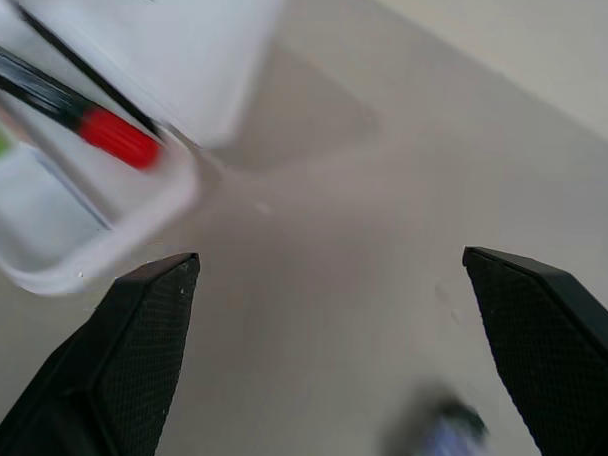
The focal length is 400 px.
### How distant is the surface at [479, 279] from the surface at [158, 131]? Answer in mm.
about 169 mm

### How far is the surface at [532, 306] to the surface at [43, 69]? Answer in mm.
about 246 mm

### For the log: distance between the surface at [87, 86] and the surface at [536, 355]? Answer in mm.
about 230 mm

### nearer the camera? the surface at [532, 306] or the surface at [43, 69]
the surface at [532, 306]

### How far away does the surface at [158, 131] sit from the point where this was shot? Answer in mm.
about 200 mm

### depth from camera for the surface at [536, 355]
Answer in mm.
about 72 mm

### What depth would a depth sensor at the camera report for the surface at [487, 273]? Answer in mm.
about 91 mm

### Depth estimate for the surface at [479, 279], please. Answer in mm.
about 96 mm

